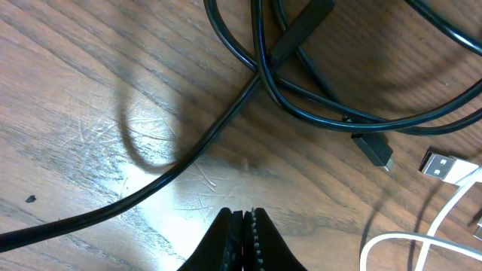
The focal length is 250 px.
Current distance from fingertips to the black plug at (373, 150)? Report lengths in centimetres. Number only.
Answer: 7.3
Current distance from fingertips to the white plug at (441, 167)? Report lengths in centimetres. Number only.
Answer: 11.2
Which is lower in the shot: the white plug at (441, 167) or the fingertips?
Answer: the fingertips
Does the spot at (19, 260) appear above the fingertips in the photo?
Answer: no
